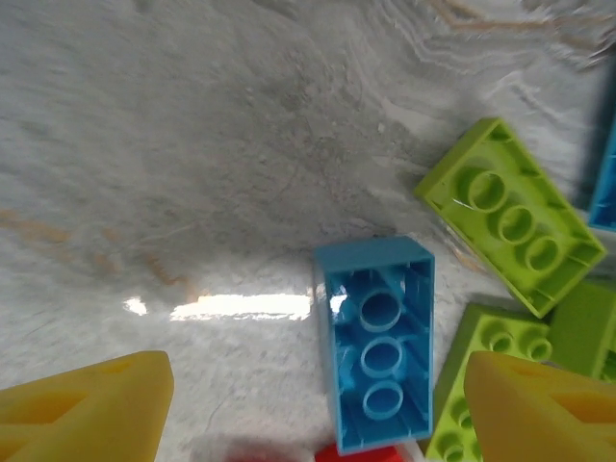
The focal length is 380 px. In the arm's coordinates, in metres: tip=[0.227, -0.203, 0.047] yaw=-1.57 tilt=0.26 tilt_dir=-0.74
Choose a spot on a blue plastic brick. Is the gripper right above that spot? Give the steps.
Blue plastic brick: pixel (377, 342)
Where the gripper would land: (298, 307)
Offset right in the picture ≈ 0.021 m
Offset up in the picture ≈ -0.003 m
Picture right, in the arm's axes = (cos(yaw), sin(yaw)) = (cos(-1.57), sin(-1.57)) = (0.001, -1.000)
Picture up, in the arm's axes = (-sin(yaw), cos(yaw)) = (1.000, 0.001)
Move = offset right * picture right + offset up * picture up = 0.021 * (0.001, -1.000) + (-0.003) * (1.000, 0.001) = (-0.003, -0.021) m
Target = tip + move = (0.227, -0.203) + (-0.003, -0.021) = (0.224, -0.224) m
Distance to move = sqrt((-0.003)^2 + (-0.021)^2) = 0.021 m
Lined up (within 0.02 m)? 0.021 >= 0.02, so no
